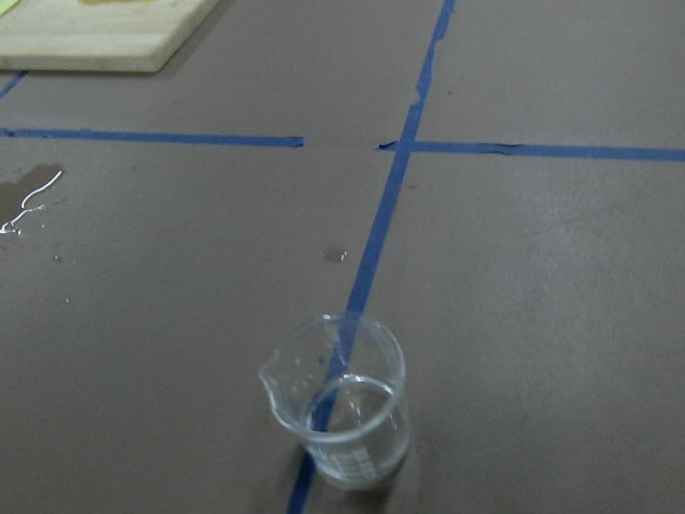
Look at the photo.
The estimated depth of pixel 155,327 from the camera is 29.1 centimeters.
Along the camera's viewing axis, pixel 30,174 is 40.4 centimeters out.
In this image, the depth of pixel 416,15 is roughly 44.9 centimeters.
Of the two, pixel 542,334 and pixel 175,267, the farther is pixel 175,267.
